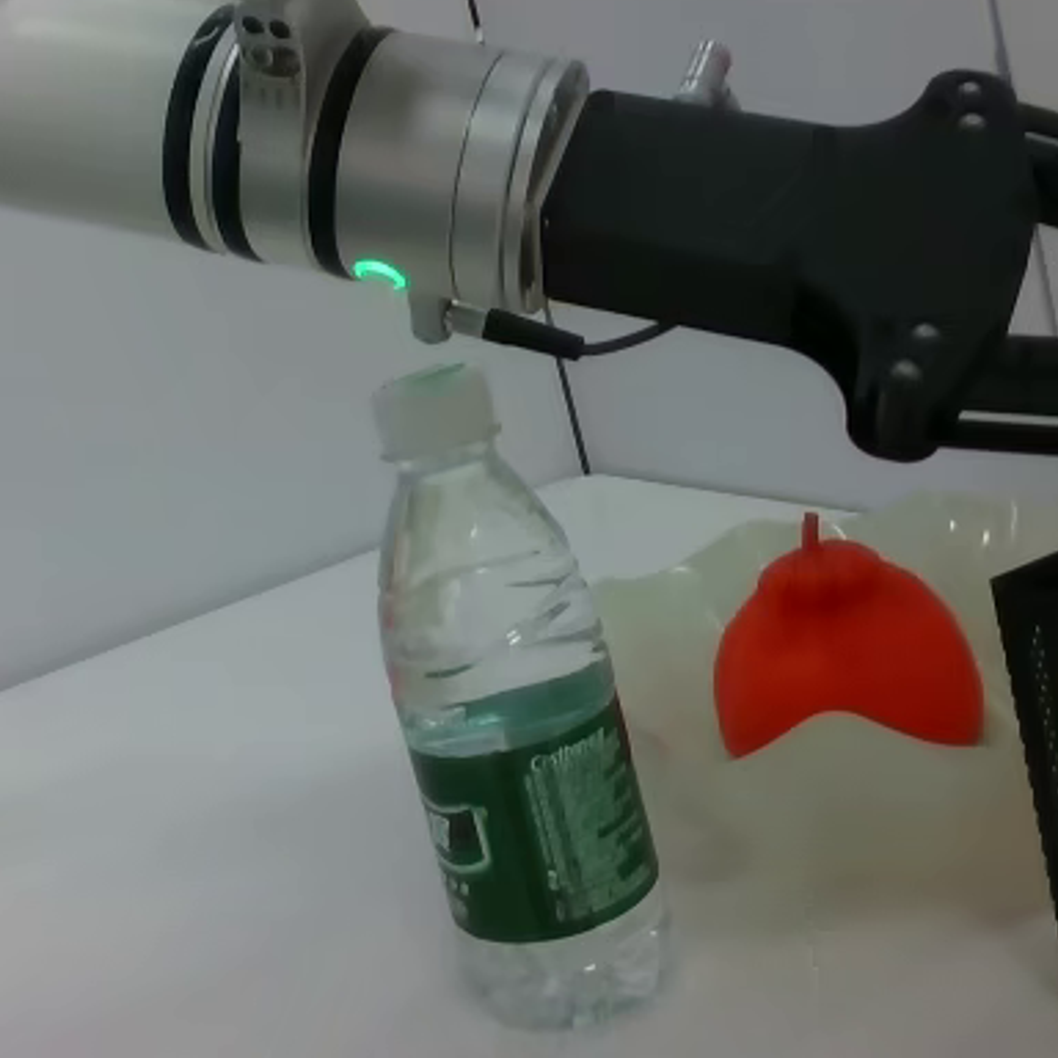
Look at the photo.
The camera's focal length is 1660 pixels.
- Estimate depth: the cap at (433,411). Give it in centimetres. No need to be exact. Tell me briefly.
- The camera is 43 cm from the cap at (433,411).
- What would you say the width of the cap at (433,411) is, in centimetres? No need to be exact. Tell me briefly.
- roughly 2 cm
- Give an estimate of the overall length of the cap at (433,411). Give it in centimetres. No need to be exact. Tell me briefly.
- Approximately 3 cm.
